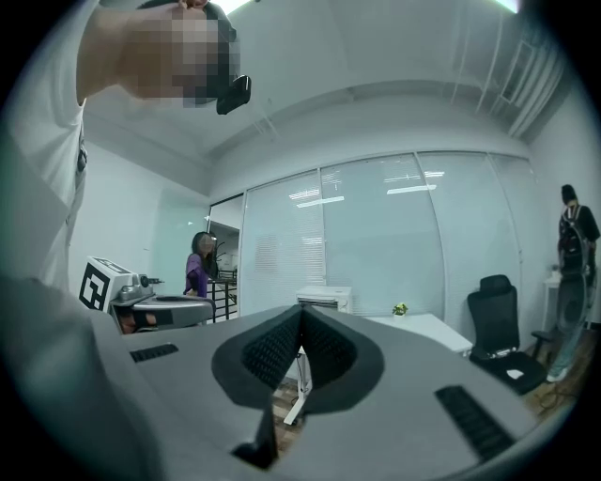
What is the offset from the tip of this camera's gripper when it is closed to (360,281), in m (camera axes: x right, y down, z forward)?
(0.520, 0.320, 1.059)

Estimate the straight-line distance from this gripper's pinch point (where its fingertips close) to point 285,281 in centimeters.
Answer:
140.2

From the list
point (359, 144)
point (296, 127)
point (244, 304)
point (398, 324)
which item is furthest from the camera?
point (296, 127)

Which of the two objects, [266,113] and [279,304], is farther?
[266,113]

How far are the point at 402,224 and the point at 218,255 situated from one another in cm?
269.6

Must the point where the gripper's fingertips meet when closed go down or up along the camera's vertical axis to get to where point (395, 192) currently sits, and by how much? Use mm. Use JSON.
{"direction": "up", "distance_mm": 497}

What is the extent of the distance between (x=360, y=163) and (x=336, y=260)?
3.449 feet

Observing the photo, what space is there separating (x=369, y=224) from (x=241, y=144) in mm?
2609

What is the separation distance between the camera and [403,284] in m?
1.021

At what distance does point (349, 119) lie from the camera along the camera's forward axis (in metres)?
1.506

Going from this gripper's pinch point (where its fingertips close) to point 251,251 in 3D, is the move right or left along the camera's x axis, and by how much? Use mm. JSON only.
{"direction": "left", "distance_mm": 611}

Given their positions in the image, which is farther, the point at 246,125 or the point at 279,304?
the point at 246,125

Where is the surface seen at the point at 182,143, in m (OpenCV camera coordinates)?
(-2.135, -1.719, 1.816)

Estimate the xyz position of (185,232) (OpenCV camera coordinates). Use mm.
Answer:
(-1877, -102, 1929)

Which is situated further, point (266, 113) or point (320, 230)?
point (266, 113)

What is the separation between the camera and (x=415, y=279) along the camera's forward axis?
98.7 centimetres

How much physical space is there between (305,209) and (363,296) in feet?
3.353

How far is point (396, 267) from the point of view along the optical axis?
1.068 meters

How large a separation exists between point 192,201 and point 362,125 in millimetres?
2834

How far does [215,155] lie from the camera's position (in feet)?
7.937

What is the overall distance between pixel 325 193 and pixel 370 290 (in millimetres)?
1036

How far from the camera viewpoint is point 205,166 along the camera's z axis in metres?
2.333

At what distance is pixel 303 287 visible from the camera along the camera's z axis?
4.445 ft

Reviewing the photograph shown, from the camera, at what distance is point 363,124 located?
1419 mm

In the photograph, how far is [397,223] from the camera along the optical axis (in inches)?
44.30

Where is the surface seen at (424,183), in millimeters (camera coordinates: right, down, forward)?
(1192, -533, 1067)

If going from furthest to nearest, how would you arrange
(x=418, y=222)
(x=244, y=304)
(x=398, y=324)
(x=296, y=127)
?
(x=296, y=127) → (x=244, y=304) → (x=418, y=222) → (x=398, y=324)
